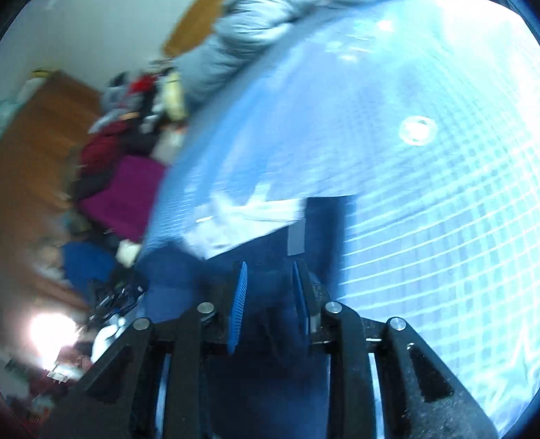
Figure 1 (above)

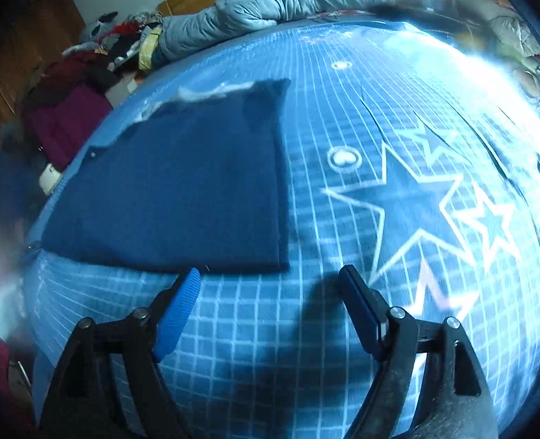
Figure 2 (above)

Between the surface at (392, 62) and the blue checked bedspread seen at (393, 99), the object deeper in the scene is the surface at (392, 62).
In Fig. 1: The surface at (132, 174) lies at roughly 113.8 centimetres from the camera.
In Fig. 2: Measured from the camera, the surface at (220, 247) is 15.7 centimetres away.
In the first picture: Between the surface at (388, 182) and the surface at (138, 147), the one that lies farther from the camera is the surface at (138, 147).
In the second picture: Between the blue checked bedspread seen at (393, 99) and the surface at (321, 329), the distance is 25.4 centimetres.
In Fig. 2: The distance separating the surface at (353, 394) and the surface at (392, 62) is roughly 44.3 centimetres.
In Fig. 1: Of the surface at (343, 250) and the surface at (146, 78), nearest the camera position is the surface at (343, 250).
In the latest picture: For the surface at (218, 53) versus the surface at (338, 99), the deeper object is the surface at (218, 53).
